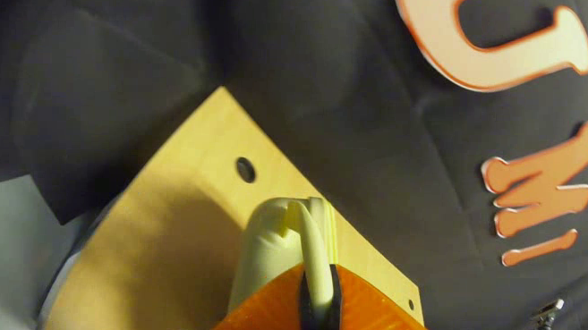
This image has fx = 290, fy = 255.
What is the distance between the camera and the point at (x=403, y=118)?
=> Somewhere near 486 mm.
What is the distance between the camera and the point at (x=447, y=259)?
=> Somewhere near 826 mm.
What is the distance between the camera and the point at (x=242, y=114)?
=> Somewhere near 662 mm.
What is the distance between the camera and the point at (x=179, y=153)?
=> Somewhere near 464 mm.
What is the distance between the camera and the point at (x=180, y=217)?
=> Somewhere near 398 mm.
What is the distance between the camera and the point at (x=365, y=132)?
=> Somewhere near 536 mm.
